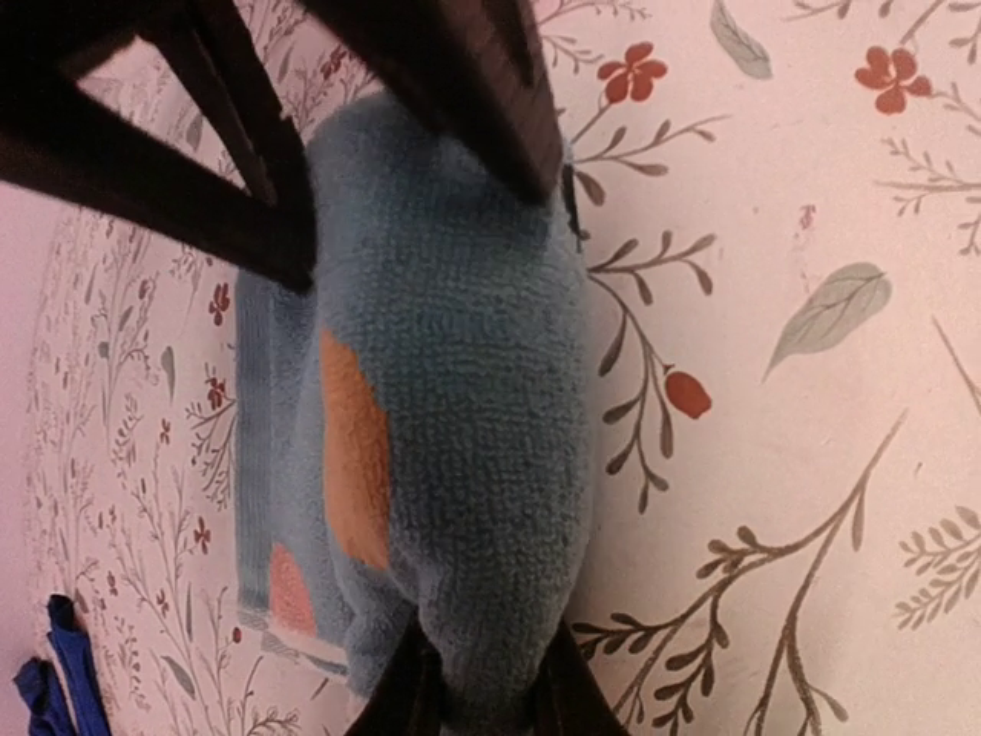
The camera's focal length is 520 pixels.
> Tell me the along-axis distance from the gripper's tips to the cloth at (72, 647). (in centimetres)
7.4 cm in the pointing direction.
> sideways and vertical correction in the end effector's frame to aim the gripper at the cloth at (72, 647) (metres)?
The gripper should go 0.291 m to the left and 0.202 m down.
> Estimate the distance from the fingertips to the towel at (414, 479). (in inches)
Around 1.8 in, I'd say.
